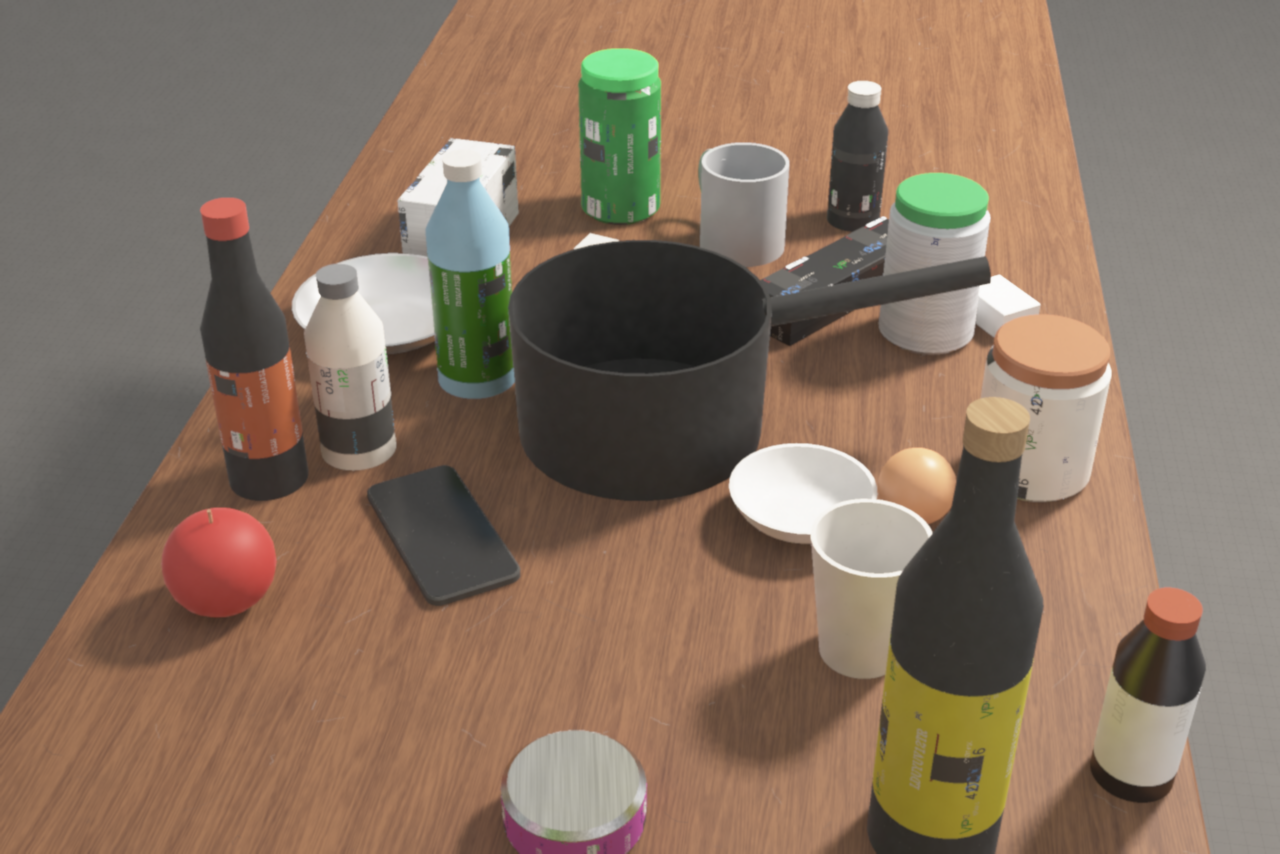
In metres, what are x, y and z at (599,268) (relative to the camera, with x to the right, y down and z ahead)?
(-0.033, -0.129, 1.292)

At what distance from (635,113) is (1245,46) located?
296.9 centimetres

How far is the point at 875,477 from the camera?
47.96 inches

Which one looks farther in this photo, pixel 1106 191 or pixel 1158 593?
pixel 1106 191

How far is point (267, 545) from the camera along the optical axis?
1.07 meters

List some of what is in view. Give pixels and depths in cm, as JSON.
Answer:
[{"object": "ball", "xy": [918, 483], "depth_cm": 113.4}]

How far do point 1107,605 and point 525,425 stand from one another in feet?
1.47

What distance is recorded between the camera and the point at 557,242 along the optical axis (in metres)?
1.52

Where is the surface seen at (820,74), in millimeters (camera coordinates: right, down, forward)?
(210, -410, 1849)

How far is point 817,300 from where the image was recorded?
1205mm

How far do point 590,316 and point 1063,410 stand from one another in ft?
1.30

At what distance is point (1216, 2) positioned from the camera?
419.4 centimetres

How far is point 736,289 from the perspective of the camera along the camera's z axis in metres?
1.27

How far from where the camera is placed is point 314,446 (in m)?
1.25

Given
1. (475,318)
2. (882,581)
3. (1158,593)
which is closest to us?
(1158,593)

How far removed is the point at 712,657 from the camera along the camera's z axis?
1057 millimetres

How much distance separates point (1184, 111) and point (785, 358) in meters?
2.63
